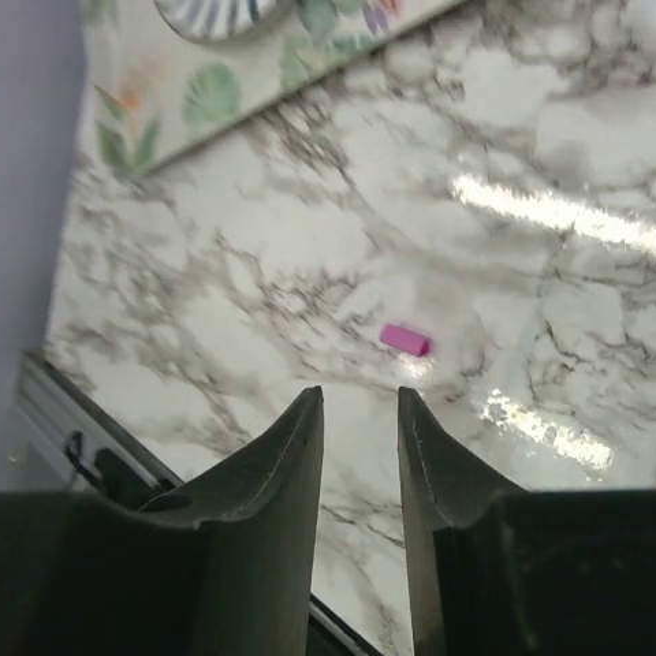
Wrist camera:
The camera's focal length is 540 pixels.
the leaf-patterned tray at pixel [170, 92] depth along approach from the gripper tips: 36.7 cm.
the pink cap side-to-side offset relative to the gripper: Right: 1.9 cm.
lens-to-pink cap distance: 33.6 cm.
